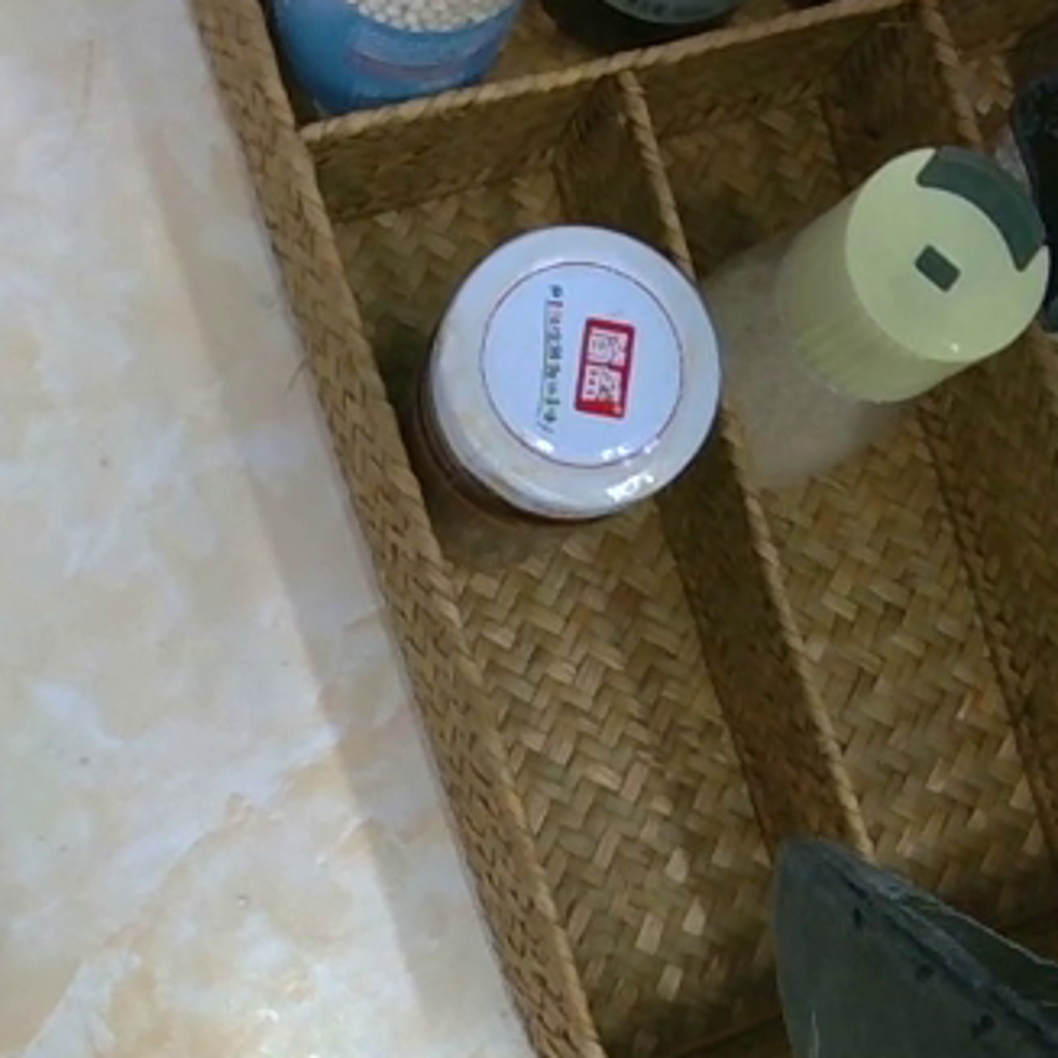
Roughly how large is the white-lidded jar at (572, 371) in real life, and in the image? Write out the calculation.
Real span ≈ 6.8 cm
Edges: (416, 435), (707, 318)
Apparent span = √((707 − 416)² + (435 − 318)²) = 314 px
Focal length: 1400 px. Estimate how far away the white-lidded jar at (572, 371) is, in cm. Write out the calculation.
Depth = focal length × real span ÷ apparent span = 1400 × 6.8 ÷ 314 = 30.3 cm
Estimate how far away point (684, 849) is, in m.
0.40
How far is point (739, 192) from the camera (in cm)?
40.6
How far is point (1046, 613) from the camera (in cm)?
38.2
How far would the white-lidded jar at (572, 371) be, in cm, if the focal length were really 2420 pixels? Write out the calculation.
Depth = focal length × real span ÷ apparent span = 2420 × 6.8 ÷ 314 = 52.4 cm
